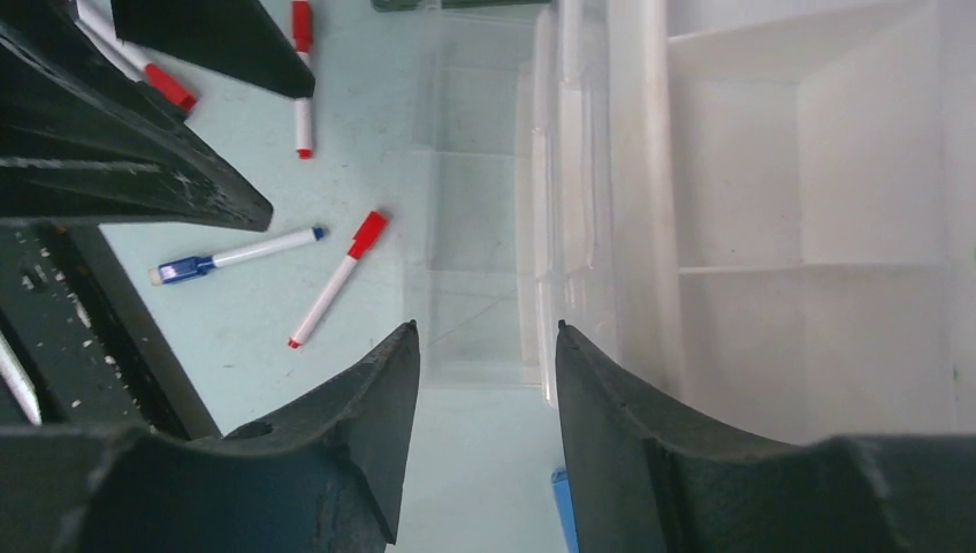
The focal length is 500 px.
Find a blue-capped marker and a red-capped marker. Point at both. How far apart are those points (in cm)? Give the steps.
Blue-capped marker: pixel (191, 267), depth ≈ 31.8 cm
Red-capped marker: pixel (371, 229), depth ≈ 33.2 cm
Gap across the image ≈ 11.6 cm
Depth gap = 33.2 − 31.8 = 1.4 cm
Total distance = √(gap across the image² + depth gap²) = √(11.6² + 1.4²) = 11.7 cm
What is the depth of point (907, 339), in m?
0.126
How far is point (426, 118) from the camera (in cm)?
34.9
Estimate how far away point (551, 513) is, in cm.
34.8
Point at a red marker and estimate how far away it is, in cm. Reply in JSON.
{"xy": [303, 120], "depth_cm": 33.4}
